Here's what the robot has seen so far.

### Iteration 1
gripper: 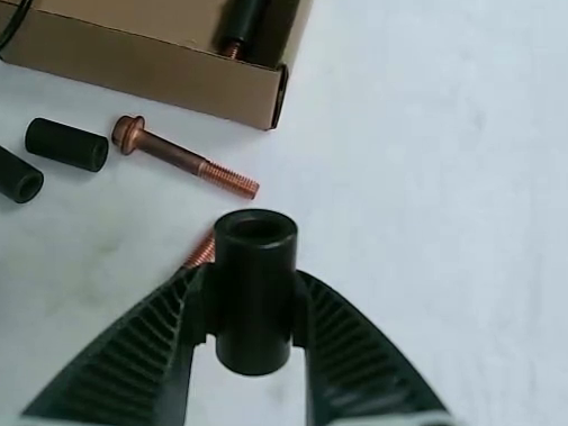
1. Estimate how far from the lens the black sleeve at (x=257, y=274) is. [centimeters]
12.1 centimetres
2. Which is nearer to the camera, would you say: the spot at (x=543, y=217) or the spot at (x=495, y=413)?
the spot at (x=495, y=413)

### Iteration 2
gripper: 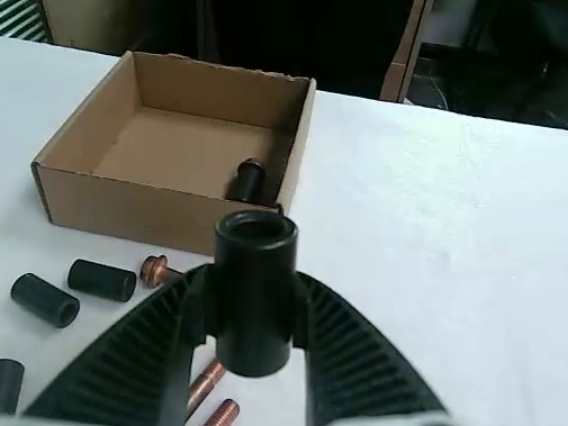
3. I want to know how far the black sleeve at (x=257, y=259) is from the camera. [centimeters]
11.9 centimetres
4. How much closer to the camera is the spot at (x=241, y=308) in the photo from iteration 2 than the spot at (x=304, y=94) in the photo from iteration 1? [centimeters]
15.1 centimetres
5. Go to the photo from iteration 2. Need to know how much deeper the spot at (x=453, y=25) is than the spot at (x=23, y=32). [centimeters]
76.5 centimetres
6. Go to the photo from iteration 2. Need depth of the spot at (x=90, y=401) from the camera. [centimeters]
8.5 centimetres
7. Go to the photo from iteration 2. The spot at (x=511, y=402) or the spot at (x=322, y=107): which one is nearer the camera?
the spot at (x=511, y=402)
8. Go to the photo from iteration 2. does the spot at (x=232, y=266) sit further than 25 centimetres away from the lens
no
